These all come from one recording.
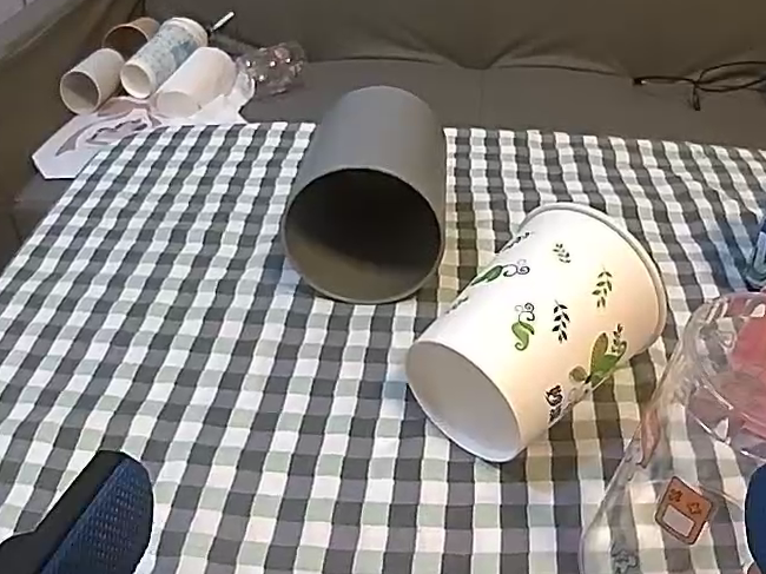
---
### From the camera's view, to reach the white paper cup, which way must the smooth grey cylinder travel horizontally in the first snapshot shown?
right

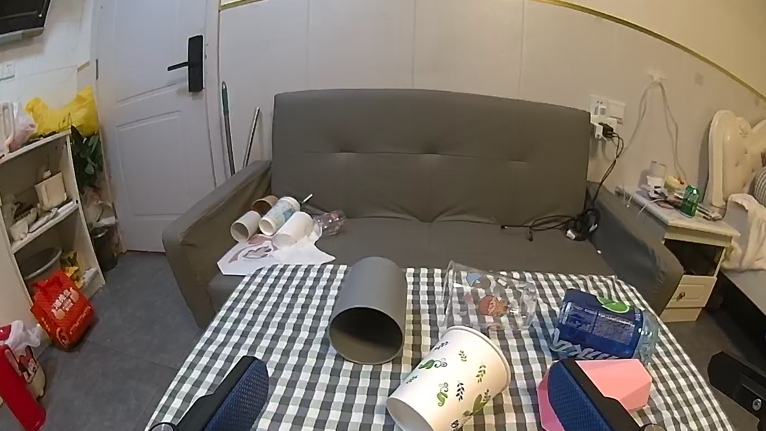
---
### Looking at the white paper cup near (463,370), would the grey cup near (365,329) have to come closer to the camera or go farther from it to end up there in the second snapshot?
closer

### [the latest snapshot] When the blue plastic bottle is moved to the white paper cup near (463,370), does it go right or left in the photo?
left

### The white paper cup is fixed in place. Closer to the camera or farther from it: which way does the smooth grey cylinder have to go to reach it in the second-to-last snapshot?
closer

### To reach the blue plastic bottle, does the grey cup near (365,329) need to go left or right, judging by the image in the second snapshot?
right

